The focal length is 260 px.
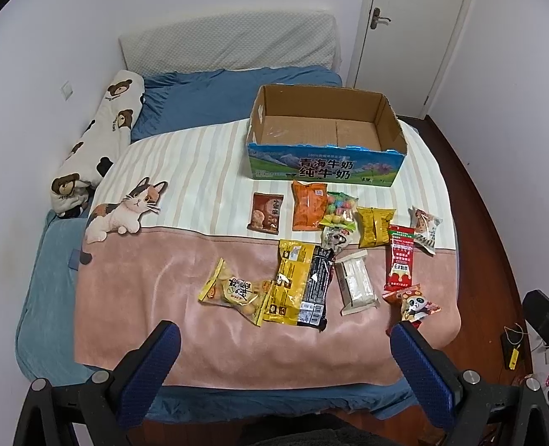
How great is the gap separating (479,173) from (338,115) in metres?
1.668

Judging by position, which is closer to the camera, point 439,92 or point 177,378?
point 177,378

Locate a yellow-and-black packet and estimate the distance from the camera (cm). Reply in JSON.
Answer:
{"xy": [302, 283], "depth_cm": 44.7}

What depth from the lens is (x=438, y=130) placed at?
6.372 ft

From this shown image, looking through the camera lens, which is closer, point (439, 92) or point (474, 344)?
point (474, 344)

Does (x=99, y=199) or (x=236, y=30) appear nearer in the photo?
(x=99, y=199)

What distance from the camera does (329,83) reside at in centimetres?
141.9

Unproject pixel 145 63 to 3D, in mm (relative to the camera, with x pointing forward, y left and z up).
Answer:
(1428, 936, 1182)

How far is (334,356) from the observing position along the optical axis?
413 millimetres

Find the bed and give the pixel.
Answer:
[45,294]

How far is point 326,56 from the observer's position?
5.115 feet

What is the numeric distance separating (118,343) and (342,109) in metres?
0.781

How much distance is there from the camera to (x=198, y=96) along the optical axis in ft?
4.517

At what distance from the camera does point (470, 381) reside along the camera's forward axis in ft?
0.188

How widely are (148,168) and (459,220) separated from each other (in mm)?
1854

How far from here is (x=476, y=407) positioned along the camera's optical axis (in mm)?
45

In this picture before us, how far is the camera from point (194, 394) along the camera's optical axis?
524 mm

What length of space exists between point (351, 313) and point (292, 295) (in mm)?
117

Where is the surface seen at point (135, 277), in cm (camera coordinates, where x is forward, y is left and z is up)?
(45.3, 28.1, -10.4)
